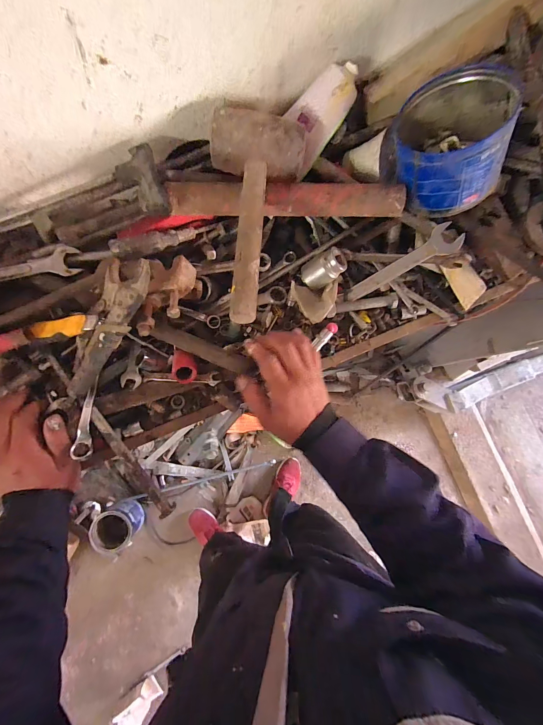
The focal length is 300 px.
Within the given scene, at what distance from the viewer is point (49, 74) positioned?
289mm

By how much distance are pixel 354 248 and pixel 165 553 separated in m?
1.452

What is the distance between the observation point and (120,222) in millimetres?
449

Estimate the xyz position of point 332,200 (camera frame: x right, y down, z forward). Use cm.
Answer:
(8.2, -21.5, 40.0)

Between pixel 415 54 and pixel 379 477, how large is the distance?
57.6 cm

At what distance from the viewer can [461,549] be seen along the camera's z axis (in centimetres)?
32.5

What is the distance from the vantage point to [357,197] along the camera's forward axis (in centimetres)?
39.7

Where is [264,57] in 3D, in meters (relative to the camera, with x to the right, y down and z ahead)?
(-0.008, -0.357, 0.353)

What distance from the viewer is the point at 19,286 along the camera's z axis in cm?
45.4

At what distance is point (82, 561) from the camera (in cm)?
124.9

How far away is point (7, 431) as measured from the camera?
1.233ft

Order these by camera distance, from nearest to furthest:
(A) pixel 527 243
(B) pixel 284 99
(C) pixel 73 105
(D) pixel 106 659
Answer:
1. (C) pixel 73 105
2. (B) pixel 284 99
3. (A) pixel 527 243
4. (D) pixel 106 659

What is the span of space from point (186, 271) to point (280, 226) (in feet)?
0.576

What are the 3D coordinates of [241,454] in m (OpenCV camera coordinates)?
(-0.138, 0.420, 1.380)

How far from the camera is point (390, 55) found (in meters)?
0.414

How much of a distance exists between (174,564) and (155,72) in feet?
5.193

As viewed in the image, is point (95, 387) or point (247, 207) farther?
point (95, 387)

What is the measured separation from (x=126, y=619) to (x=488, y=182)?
1.807 m

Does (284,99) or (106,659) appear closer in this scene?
(284,99)

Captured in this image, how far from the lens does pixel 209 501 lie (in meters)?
1.349

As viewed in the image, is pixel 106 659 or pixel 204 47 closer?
pixel 204 47

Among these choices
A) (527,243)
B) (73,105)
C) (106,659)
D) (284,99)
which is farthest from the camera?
(106,659)

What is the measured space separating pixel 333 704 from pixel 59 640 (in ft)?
0.968
